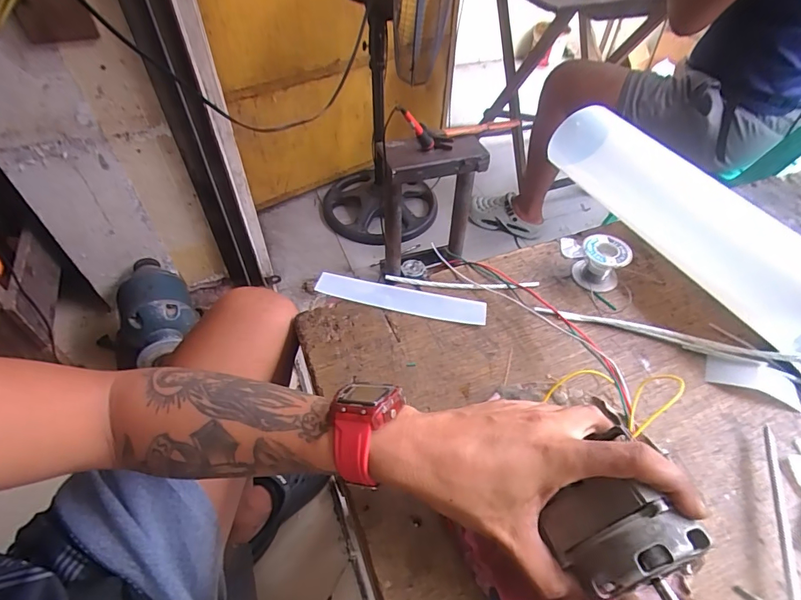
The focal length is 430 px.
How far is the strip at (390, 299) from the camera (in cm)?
45.7
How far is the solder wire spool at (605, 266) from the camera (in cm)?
47.1
